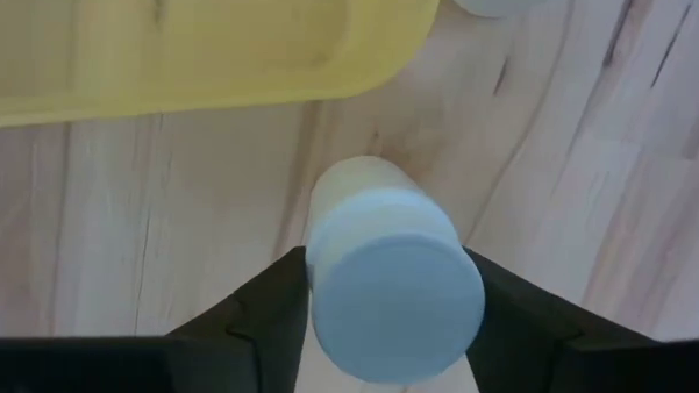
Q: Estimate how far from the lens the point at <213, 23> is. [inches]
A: Estimated at 4.7 in.
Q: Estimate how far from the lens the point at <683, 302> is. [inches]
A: Estimated at 6.5 in.
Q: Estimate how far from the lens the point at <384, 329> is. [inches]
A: Estimated at 3.0 in.
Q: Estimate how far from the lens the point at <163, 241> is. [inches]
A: Estimated at 5.4 in.
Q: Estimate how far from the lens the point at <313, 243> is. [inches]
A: Estimated at 3.5 in.
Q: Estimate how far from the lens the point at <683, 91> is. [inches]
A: Estimated at 5.5 in.
